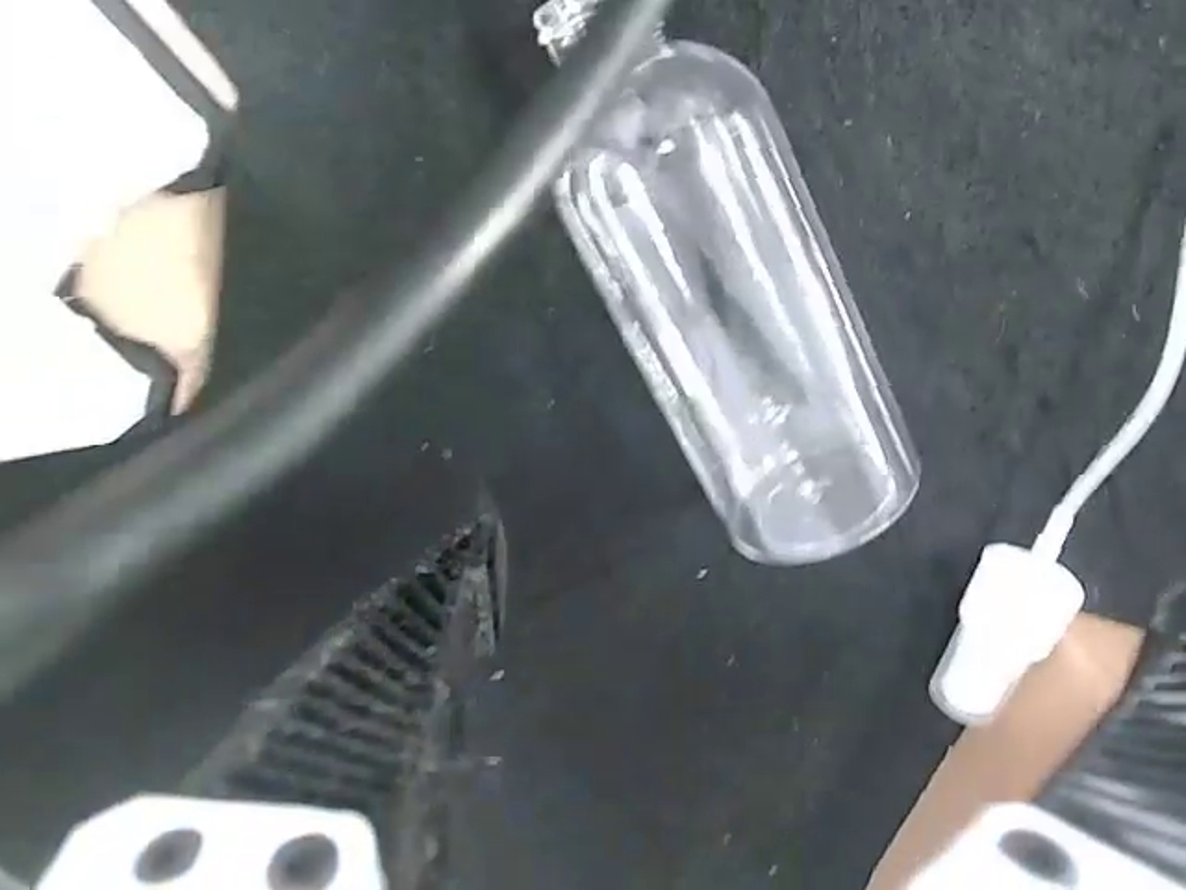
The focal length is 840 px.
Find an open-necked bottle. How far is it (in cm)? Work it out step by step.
Pixel: (742, 316)
Endpoints: (633, 353), (832, 253)
Size in the image = sqrt((832 - 633)^2 + (353 - 253)^2) = 223 px
Real size: about 4.8 cm
Depth = focal length * real size / size in the image = 840 * 4.8 / 223 = 18.1 cm
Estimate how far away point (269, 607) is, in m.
0.204
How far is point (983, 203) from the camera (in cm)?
18.4
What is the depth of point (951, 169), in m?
0.181
